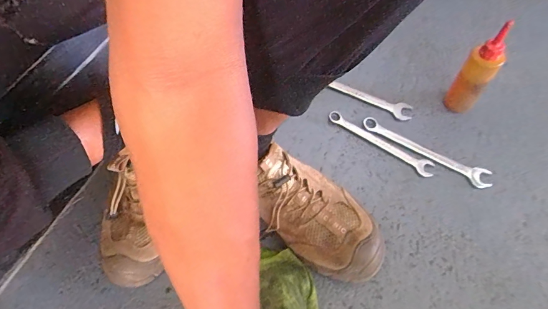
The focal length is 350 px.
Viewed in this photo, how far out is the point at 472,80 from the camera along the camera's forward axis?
1.762ft

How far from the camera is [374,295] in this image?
44.6 cm

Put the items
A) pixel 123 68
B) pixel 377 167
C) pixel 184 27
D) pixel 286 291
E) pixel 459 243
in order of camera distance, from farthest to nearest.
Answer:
pixel 377 167
pixel 459 243
pixel 286 291
pixel 123 68
pixel 184 27

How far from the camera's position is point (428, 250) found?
0.474 m

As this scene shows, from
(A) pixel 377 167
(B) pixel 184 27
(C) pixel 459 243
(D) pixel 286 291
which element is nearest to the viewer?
(B) pixel 184 27

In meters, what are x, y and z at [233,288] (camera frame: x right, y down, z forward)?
(-0.029, 0.095, 0.249)

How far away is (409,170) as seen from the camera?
540mm

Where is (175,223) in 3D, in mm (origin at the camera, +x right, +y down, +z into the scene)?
(-66, 46, 234)

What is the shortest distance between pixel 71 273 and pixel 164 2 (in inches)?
17.28

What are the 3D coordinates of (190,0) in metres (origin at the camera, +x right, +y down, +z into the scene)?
(-0.041, -0.075, 0.174)

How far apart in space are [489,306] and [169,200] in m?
0.426

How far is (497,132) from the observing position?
22.09 inches

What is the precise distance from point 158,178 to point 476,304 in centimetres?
42.6

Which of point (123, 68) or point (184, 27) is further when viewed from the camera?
point (123, 68)

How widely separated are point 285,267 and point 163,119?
29.6 centimetres

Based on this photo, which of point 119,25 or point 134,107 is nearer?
point 119,25

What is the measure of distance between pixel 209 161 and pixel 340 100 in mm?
416

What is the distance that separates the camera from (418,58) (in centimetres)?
63.3

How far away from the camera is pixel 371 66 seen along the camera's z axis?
0.631 meters

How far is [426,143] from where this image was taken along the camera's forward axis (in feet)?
1.821

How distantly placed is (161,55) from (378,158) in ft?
1.402

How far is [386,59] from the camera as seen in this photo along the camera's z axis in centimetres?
63.9

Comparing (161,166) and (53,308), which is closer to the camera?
(161,166)
